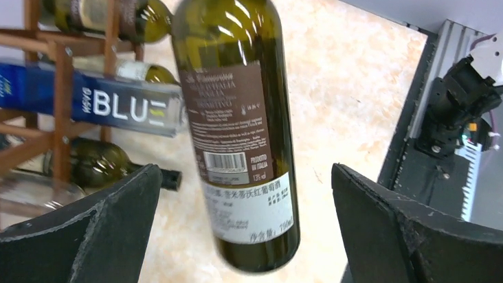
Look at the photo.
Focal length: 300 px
(1) where's the dark green bottle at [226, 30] relative to the fingertips? xyz in cm, axes x right, y down, z forward
Solution: [-1.1, -8.0, 2.5]
